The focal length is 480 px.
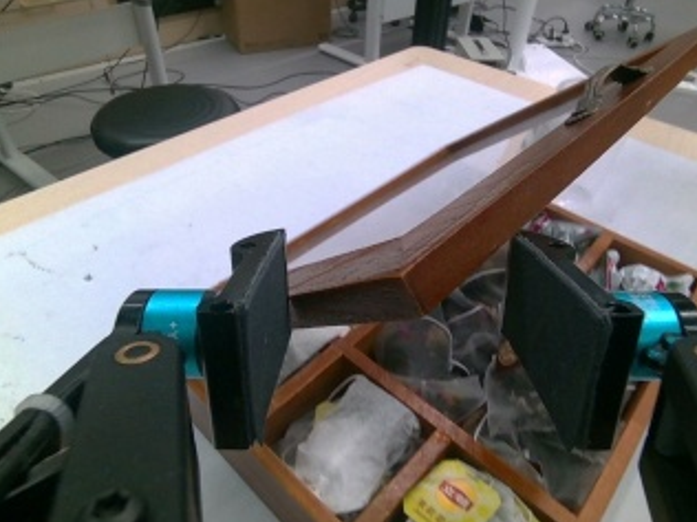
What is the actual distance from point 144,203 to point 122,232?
0.039m

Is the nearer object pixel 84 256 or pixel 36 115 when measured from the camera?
pixel 84 256

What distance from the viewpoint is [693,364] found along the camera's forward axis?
0.212 feet

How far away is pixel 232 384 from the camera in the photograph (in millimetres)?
79

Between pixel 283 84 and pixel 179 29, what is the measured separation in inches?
29.68

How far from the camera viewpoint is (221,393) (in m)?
0.080

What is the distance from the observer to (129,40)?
1798 mm

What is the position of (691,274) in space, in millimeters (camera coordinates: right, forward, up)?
(209, 287, -8)

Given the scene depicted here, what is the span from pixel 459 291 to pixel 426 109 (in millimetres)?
351

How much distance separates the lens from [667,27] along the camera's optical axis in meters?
2.773

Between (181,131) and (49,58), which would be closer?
(181,131)

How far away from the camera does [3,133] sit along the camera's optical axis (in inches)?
61.58

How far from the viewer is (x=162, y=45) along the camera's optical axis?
2.539 metres

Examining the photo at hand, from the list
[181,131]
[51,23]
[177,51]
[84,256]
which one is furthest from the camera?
[177,51]

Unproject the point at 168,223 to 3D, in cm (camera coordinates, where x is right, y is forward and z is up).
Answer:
(-14.7, 39.3, 3.1)

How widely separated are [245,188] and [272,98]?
1.862 meters

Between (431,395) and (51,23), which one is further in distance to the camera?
(51,23)

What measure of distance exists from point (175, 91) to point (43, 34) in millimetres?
815

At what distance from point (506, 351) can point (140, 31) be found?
6.526ft

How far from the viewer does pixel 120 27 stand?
174.8 centimetres

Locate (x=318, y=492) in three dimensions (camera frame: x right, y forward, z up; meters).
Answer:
(-0.012, 0.189, -0.092)

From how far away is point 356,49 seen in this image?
255.2 cm

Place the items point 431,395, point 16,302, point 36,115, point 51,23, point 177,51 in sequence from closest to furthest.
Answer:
point 431,395
point 16,302
point 51,23
point 36,115
point 177,51
